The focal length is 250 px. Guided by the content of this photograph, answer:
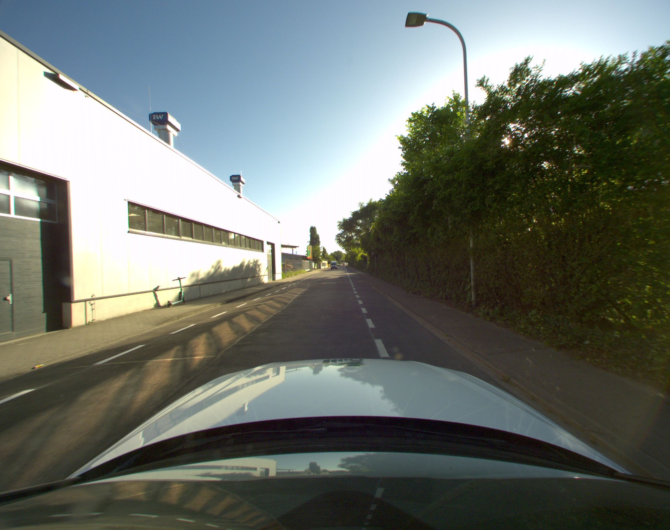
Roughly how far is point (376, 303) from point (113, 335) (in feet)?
26.1

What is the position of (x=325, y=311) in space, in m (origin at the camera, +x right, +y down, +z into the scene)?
(-0.44, 1.50, 8.01)

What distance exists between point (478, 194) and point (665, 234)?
2949 mm

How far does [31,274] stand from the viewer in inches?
260

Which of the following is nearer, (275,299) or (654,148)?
(654,148)

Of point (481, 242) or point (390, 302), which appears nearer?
point (481, 242)

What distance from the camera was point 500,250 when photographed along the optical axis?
6024 millimetres

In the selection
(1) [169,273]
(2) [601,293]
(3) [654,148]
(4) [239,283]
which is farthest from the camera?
(4) [239,283]

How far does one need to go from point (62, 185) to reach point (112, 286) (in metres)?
3.30

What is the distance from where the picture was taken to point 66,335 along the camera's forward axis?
6610 millimetres

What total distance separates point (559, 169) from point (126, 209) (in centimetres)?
1275

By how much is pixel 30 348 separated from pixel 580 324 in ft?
36.5

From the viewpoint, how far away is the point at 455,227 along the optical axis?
25.6ft

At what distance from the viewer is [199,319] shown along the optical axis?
8.05m

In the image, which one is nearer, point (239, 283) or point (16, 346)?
point (16, 346)

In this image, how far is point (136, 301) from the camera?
958 cm

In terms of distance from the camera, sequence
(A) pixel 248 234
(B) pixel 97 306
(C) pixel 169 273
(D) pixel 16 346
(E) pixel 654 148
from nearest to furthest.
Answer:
(E) pixel 654 148
(D) pixel 16 346
(B) pixel 97 306
(C) pixel 169 273
(A) pixel 248 234

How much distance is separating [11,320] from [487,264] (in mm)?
12049

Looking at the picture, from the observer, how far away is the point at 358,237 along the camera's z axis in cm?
3232

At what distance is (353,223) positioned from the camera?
30.5m

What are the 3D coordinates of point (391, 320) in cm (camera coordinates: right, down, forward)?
(136, 148, 659)

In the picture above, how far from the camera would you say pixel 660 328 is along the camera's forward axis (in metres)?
3.24

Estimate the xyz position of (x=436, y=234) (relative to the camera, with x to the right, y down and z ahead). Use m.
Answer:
(3.60, -1.06, 9.31)
